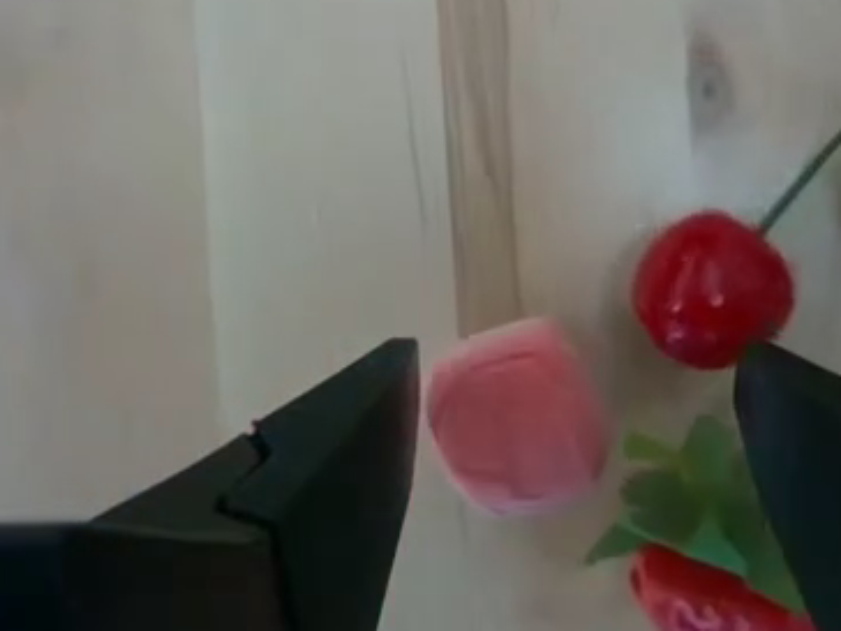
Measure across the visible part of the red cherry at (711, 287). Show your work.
True size ~ 2.5 cm
Edge pixels: (647, 328), (774, 248)
Size in the image = sqrt((774 - 647)**2 + (328 - 248)**2) = 150 px
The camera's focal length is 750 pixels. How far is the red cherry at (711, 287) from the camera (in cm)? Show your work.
Depth = focal length * true size / size in the image = 750 * 2.5 / 150 = 12.5 cm
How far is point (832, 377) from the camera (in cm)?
9.1
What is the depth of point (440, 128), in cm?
14.2
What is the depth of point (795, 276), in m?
0.141
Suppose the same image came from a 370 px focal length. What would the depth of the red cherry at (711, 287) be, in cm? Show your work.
Depth = focal length * true size / size in the image = 370 * 2.5 / 150 = 6.2 cm
